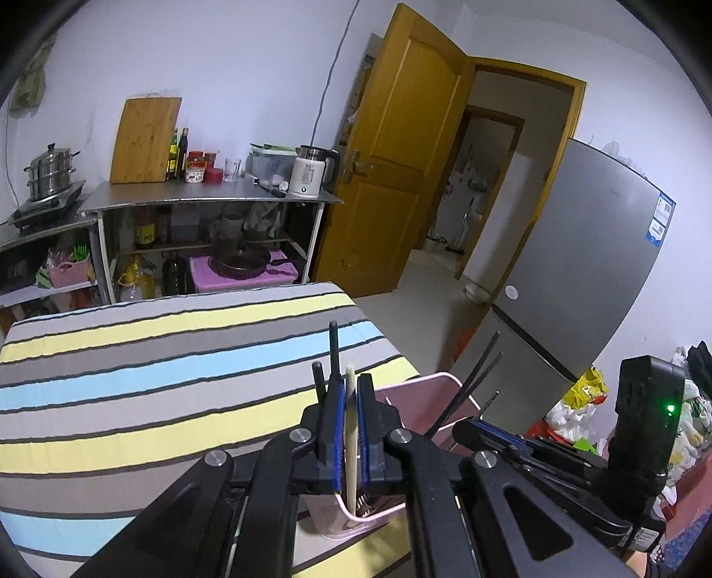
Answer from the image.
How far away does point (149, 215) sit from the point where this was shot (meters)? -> 1.0 m
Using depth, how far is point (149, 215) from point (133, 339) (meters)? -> 1.1 m
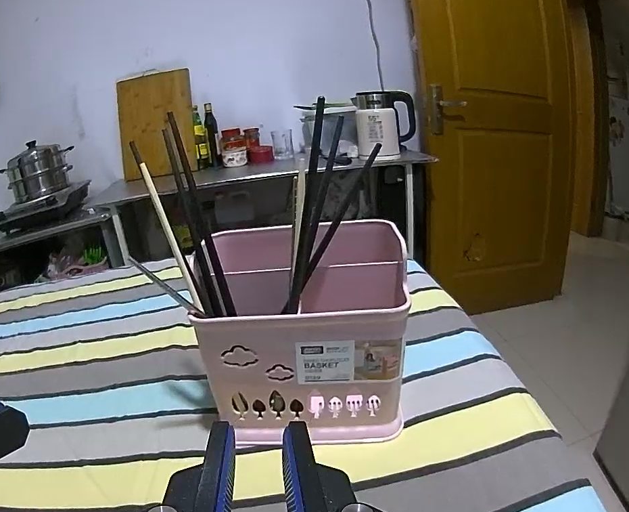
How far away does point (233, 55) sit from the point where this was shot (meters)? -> 1.6 m
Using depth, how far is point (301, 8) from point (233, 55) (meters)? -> 0.4 m
